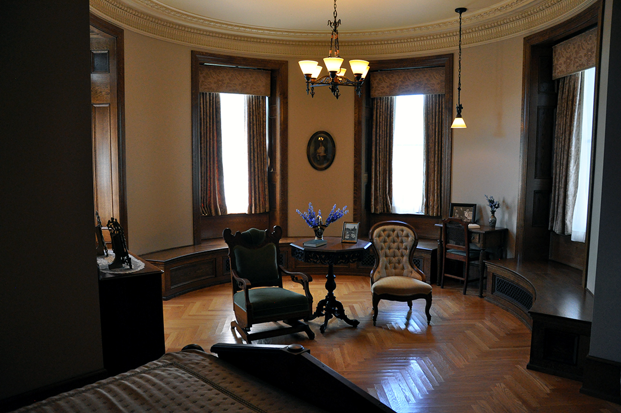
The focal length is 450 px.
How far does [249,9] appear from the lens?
5.69m

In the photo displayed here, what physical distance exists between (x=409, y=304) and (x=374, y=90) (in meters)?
3.57

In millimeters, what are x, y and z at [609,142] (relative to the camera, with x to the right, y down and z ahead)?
(2093, -446, 3143)

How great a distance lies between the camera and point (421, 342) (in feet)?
14.0

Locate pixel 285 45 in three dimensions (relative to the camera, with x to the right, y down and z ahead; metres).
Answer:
(-0.37, -2.45, 6.85)

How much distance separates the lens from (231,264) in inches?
180

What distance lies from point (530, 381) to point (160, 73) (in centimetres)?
544

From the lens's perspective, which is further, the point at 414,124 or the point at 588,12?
the point at 414,124

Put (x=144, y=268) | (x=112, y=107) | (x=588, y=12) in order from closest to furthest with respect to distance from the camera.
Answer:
1. (x=144, y=268)
2. (x=588, y=12)
3. (x=112, y=107)

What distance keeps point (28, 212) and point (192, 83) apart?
4.17 m

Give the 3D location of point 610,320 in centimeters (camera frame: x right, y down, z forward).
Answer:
(212, 81, 318)

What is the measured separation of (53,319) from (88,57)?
159 cm

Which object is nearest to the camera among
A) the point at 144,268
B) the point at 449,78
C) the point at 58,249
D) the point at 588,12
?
the point at 58,249

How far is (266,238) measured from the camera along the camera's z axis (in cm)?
475

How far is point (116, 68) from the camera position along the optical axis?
5.34 metres

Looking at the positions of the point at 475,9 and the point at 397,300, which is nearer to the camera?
the point at 397,300

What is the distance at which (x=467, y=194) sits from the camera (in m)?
6.34

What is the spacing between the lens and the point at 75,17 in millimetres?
2721

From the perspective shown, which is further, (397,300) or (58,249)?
(397,300)

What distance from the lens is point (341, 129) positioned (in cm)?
703

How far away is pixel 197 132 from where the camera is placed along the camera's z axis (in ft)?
21.1

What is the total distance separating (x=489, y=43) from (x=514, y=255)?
2.82 m

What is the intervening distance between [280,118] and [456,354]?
434 centimetres
